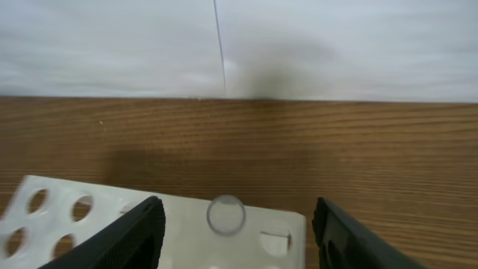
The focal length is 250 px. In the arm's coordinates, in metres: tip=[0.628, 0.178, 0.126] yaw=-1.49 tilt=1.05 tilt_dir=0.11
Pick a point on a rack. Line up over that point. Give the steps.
Rack: pixel (67, 220)
Going straight down, the gripper lands at: (242, 234)
Error right in the image ≈ -0.107 m
Error up in the image ≈ 0.007 m
Image right, in the arm's axes = (cos(yaw), sin(yaw)) = (cos(-1.49), sin(-1.49)) = (0.081, -0.997)
Image up, in the arm's axes = (-sin(yaw), cos(yaw)) = (0.997, 0.081)
Move = error right × image right + error up × image up = -0.107 × (0.081, -0.997) + 0.007 × (0.997, 0.081) = (-0.002, 0.107) m
Target = tip + move = (0.628, 0.178) + (-0.002, 0.107) = (0.626, 0.285) m
Length of the move = √((-0.002)² + 0.107²) = 0.107 m
Already lined up (within 0.02 m)? 0.107 ≥ 0.02, so no
